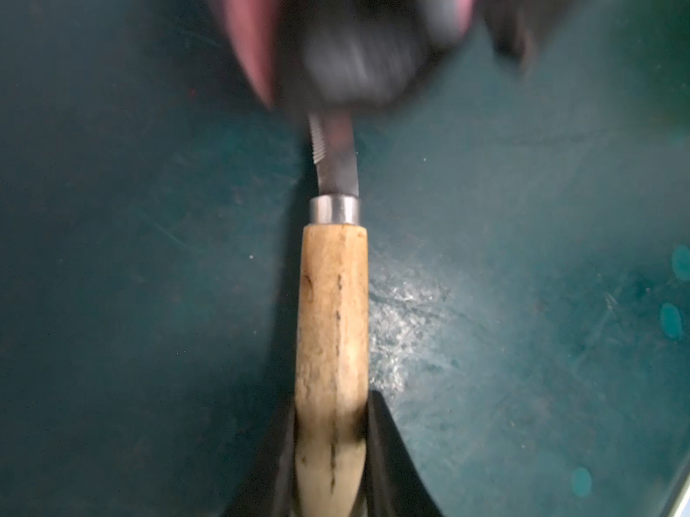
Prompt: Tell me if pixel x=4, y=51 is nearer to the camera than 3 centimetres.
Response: Nope.

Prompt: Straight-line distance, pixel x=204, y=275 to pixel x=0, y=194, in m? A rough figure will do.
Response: 0.06 metres.

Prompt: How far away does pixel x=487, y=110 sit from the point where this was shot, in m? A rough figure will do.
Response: 0.12 metres.

